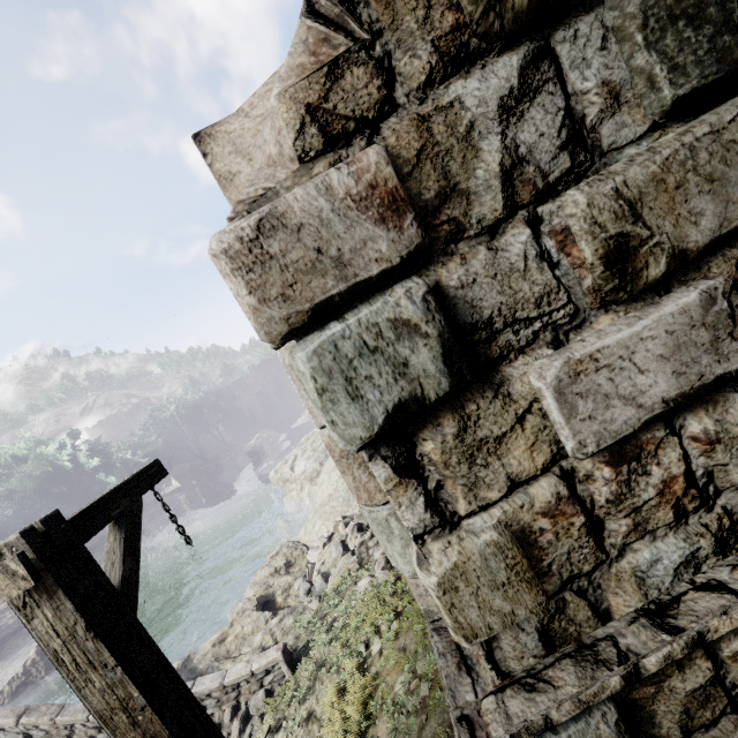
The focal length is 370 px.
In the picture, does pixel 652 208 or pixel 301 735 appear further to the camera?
pixel 301 735

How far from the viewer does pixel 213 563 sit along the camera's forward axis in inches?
854

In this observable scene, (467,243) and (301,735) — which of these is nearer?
(467,243)

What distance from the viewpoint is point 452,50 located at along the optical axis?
5.29ft

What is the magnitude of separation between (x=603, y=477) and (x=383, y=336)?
1.37 metres

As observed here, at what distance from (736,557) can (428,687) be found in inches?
179

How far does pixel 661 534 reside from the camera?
6.42 ft

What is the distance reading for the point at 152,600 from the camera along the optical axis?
20266mm

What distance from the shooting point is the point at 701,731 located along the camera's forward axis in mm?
2127

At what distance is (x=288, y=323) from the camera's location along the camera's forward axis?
1652mm

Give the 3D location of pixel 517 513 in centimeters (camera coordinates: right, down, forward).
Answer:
(76, 74, 190)

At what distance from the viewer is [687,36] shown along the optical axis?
1.59m

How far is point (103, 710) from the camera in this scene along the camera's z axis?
2.12 m

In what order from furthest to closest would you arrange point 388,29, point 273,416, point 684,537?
point 273,416
point 684,537
point 388,29

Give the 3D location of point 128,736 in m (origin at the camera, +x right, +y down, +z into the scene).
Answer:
(-1.40, 2.13, 2.14)

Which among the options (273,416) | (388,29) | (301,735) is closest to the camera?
(388,29)

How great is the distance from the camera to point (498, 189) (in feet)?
5.56

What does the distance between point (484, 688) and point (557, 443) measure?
4.68 ft

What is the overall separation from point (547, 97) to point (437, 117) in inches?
19.9

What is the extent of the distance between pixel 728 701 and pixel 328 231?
11.1 ft

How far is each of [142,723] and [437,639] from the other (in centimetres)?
182

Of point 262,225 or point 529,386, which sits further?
point 529,386

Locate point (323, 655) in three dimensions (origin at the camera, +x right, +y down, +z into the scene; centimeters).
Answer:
(-90, 569, 732)
